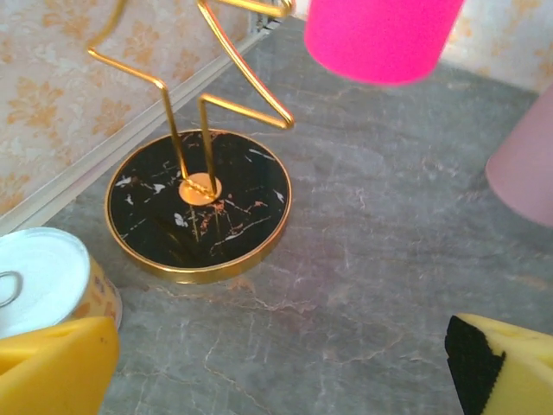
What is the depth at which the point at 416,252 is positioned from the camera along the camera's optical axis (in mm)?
287

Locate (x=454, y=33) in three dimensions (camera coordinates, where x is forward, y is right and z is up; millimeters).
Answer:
(471, 254, 245)

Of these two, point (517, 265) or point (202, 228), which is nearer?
point (202, 228)

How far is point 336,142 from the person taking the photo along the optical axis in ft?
1.197

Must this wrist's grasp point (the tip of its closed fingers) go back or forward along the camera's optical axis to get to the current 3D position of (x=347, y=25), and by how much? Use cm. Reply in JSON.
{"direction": "forward", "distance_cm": 7.8}

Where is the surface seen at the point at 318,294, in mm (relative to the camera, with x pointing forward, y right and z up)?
(259, 35, -66)

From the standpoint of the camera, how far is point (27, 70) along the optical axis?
302 millimetres

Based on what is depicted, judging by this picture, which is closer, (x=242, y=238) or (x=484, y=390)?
(x=484, y=390)

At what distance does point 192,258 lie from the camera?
249 millimetres

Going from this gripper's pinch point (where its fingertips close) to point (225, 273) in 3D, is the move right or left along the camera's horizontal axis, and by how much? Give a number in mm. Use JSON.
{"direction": "left", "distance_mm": 36}

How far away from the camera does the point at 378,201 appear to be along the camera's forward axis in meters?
0.318

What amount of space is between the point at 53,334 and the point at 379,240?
25.6cm

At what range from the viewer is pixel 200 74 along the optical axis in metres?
0.431

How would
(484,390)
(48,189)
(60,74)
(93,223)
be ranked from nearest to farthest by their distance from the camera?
(484,390) → (93,223) → (60,74) → (48,189)

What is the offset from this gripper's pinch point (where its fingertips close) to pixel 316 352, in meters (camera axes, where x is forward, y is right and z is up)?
(0.140, 0.029, -0.065)

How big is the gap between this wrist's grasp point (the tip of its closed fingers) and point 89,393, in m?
0.049

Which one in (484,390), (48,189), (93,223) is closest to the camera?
(484,390)

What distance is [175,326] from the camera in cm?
23.8

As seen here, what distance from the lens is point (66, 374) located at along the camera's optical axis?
0.076 metres

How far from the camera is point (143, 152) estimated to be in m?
0.311

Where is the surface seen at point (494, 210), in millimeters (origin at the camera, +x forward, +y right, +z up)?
(320, 212, -2)

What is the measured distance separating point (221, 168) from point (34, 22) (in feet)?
0.666

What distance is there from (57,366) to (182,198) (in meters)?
0.214

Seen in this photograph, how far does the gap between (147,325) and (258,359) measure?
81 mm

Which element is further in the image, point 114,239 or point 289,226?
point 289,226

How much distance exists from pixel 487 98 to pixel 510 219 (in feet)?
0.656

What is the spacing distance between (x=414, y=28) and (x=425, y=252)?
18.5cm
